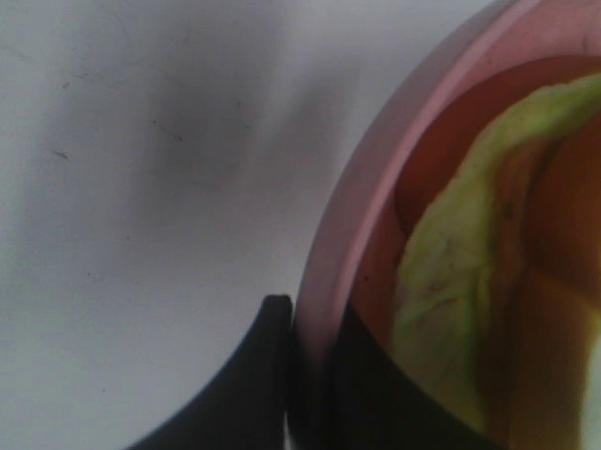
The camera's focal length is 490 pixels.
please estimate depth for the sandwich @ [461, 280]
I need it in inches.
Depth: 4.6 inches.

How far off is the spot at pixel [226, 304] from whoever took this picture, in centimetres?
Looks like 23.7 centimetres.

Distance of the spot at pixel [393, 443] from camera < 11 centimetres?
Yes

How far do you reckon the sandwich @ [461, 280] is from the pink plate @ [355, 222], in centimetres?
Close to 4.0 centimetres.

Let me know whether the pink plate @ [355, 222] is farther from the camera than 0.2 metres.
No

